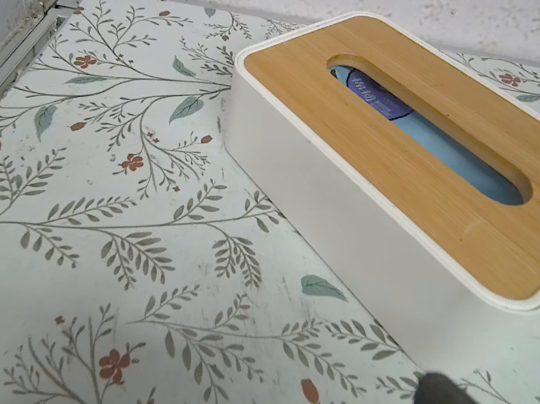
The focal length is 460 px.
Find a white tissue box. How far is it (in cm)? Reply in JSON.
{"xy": [430, 168], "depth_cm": 19.9}
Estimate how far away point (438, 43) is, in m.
0.385
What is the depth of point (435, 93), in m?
0.235
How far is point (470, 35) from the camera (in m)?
0.391
